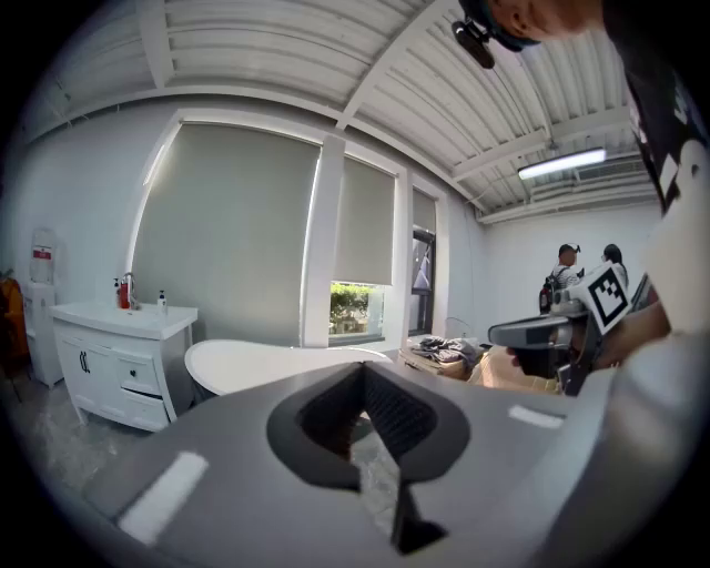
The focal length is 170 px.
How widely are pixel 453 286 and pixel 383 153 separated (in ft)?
6.449

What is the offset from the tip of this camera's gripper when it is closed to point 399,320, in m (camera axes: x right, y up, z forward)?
(0.435, -0.344, 1.649)

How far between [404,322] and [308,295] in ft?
3.408

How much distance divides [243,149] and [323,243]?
1.206 meters

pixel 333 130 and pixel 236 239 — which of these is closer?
pixel 236 239

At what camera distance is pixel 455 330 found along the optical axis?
226.1 centimetres

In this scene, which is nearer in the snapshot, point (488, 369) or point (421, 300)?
point (488, 369)

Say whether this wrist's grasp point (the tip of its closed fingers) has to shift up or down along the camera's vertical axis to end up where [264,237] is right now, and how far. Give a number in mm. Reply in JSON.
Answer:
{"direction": "up", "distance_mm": 433}

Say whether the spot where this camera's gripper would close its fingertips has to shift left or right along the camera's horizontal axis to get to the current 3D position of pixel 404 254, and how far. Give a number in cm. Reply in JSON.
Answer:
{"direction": "right", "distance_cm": 48.7}

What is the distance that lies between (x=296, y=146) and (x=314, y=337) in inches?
72.26

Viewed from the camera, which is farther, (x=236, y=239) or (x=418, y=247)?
(x=418, y=247)

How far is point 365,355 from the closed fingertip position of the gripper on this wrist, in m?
1.375

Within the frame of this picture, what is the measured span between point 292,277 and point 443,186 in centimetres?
246.2

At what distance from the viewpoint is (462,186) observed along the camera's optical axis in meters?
2.123

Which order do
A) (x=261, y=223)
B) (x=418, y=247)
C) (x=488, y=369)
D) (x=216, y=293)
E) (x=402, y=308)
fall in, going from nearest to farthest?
(x=488, y=369), (x=216, y=293), (x=261, y=223), (x=402, y=308), (x=418, y=247)

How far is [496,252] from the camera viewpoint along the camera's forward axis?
268.6 cm

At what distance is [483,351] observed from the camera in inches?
50.14

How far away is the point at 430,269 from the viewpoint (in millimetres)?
2373

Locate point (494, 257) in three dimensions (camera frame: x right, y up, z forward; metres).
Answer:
(2.635, 0.500, 2.722)

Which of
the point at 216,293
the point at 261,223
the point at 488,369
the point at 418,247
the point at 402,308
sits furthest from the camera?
the point at 418,247

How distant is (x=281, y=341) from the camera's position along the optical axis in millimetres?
1315

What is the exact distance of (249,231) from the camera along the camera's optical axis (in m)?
1.191

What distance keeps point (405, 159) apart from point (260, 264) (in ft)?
6.781

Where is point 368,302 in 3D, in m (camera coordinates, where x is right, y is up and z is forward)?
(0.117, -0.225, 1.975)

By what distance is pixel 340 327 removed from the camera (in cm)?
180.3

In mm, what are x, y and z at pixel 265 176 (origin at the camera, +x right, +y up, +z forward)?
(-832, 952, 1228)

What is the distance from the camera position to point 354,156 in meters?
1.627
